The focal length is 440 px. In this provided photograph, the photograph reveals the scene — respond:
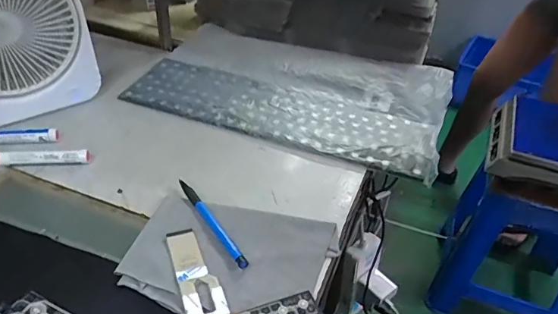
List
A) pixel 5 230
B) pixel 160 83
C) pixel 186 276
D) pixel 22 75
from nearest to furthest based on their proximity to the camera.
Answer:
pixel 186 276 → pixel 5 230 → pixel 22 75 → pixel 160 83

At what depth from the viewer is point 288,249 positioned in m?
0.433

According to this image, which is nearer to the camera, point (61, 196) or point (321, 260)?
point (321, 260)

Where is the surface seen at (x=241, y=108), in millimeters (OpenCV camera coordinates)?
(-52, -68, 619)

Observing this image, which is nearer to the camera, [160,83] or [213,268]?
[213,268]

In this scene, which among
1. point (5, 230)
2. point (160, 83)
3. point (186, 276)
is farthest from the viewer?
point (160, 83)

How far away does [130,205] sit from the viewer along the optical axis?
1.553ft

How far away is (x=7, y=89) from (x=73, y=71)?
0.080 metres

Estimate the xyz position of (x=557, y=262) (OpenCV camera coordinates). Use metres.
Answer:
(1.045, 0.397, 1.675)

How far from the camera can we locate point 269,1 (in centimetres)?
77.7

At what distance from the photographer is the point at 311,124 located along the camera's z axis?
1.961 ft

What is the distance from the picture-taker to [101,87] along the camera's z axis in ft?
2.054

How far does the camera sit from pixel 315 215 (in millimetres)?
473

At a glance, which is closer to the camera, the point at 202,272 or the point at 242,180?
the point at 202,272

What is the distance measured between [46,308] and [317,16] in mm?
750

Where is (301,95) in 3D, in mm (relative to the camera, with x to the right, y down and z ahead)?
(33, -91, 652)

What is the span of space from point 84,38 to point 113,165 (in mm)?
181

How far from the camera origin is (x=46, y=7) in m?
0.528

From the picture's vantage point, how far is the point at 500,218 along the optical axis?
1.238 m

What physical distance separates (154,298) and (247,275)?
83 millimetres

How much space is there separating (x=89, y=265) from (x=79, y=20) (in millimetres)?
323

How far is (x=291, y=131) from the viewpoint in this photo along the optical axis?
57.8 cm
